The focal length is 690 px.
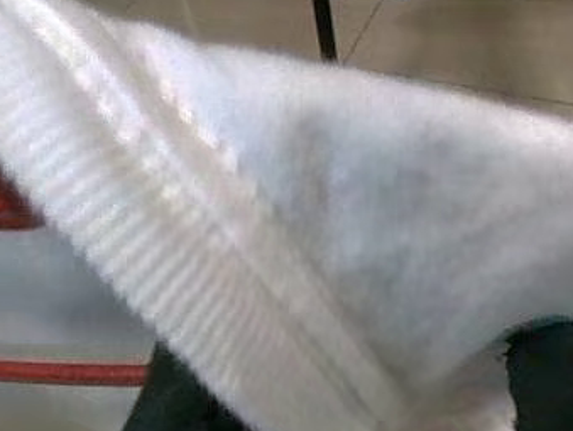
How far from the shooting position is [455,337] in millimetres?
82

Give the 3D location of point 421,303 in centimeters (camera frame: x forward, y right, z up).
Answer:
(8.0, 1.6, -1.1)

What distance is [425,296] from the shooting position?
80 millimetres

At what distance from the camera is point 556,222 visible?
7.4 cm

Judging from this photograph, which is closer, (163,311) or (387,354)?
(163,311)

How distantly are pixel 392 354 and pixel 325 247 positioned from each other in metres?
0.020

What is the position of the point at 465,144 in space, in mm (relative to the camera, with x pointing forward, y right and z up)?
(68, 18, 7)

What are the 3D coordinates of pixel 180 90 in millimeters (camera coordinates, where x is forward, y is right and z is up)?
(66, -10, 11)

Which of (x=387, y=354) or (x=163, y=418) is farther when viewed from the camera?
(x=387, y=354)

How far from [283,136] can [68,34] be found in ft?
0.071

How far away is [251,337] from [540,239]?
3.5cm

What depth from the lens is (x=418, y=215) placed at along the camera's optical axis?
7.3cm

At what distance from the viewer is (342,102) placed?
0.068 m

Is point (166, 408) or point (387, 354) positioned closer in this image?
point (166, 408)

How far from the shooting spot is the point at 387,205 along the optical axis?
71 millimetres

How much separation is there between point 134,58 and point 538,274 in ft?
0.163

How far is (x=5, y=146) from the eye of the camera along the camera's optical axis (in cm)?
6.3

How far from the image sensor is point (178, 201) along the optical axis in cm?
6.2

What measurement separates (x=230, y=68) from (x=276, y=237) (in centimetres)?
1.7

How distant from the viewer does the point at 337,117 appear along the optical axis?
0.068 metres
